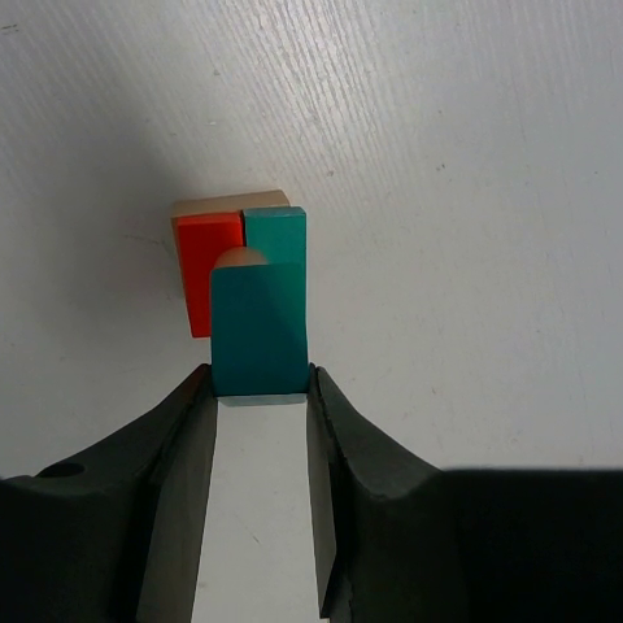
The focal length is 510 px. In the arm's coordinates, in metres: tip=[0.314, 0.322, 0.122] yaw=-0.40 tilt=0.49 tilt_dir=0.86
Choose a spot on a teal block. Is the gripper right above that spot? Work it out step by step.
Teal block: at (260, 301)
Where the gripper would land: (263, 375)
Offset right in the picture ≈ -0.001 m
Offset up in the picture ≈ 0.025 m
Picture right, in the arm's axes = (cos(yaw), sin(yaw)) = (cos(-0.40), sin(-0.40)) = (0.921, -0.389)
Picture up, in the arm's axes = (-sin(yaw), cos(yaw)) = (0.389, 0.921)
Move = offset right × picture right + offset up × picture up = -0.001 × (0.921, -0.389) + 0.025 × (0.389, 0.921) = (0.009, 0.023) m
Goal = tip + move = (0.314, 0.322) + (0.009, 0.023) = (0.323, 0.345) m
Distance to move = √(0.009² + 0.023²) = 0.025 m
Lined up (within 0.02 m)? 0.025 ≥ 0.02, so no
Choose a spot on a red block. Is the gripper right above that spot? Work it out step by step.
Red block: at (204, 236)
Where the gripper would land: (263, 375)
Offset right in the picture ≈ -0.014 m
Offset up in the picture ≈ 0.023 m
Picture right, in the arm's axes = (cos(yaw), sin(yaw)) = (cos(-0.40), sin(-0.40)) = (0.921, -0.389)
Picture up, in the arm's axes = (-sin(yaw), cos(yaw)) = (0.389, 0.921)
Move = offset right × picture right + offset up × picture up = -0.014 × (0.921, -0.389) + 0.023 × (0.389, 0.921) = (-0.004, 0.027) m
Goal = tip + move = (0.314, 0.322) + (-0.004, 0.027) = (0.310, 0.349) m
Distance to move = √((-0.004)² + 0.027²) = 0.027 m
Lined up (within 0.02 m)? 0.027 ≥ 0.02, so no
